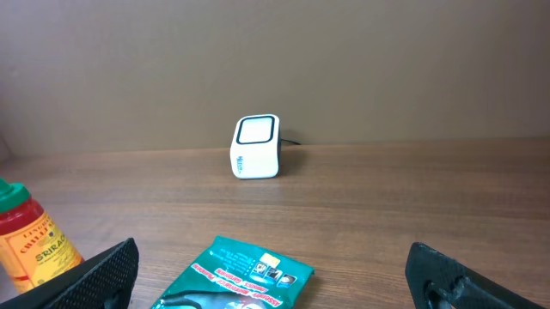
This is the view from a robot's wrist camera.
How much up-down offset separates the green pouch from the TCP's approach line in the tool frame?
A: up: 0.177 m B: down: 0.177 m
B
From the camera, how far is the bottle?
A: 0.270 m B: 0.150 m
A
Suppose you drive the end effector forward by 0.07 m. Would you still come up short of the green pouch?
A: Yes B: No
A
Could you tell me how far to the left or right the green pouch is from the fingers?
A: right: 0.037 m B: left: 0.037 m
B
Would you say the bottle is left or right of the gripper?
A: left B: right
A
